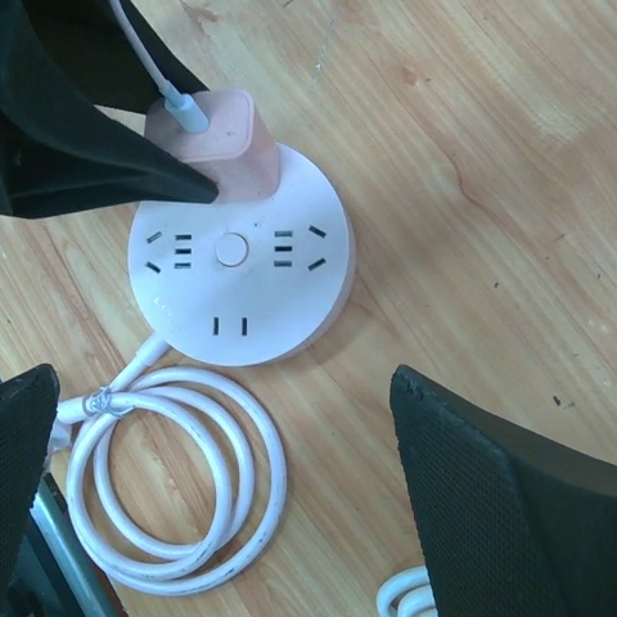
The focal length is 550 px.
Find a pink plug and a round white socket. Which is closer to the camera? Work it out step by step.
Pink plug: at (232, 153), depth ≈ 19.5 cm
Round white socket: at (243, 264), depth ≈ 23.7 cm
Compare the depths: 19.5 < 23.7
Closer to the camera: pink plug
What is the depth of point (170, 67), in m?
0.192
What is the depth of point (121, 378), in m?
0.275
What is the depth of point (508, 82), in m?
0.239
